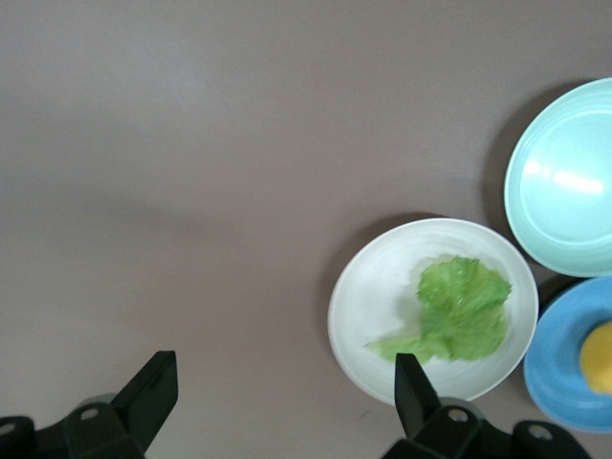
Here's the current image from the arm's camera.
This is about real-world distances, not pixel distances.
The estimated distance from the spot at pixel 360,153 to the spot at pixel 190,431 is 0.409 metres.
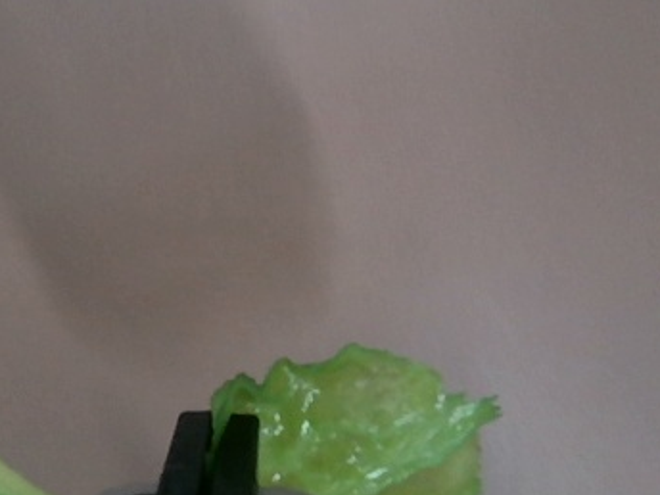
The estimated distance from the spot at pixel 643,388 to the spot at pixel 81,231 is 0.251 metres.
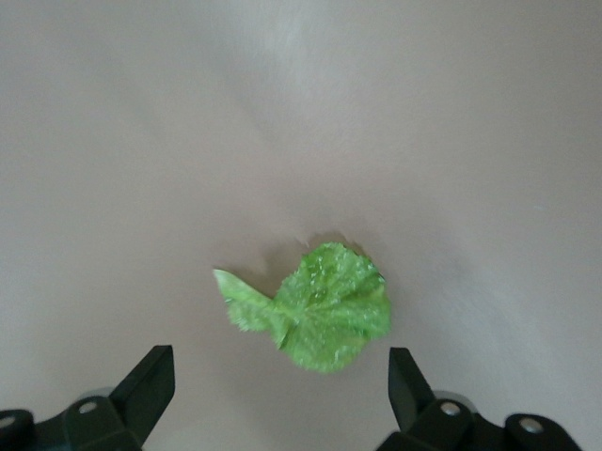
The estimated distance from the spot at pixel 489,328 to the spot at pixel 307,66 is 0.289 metres.
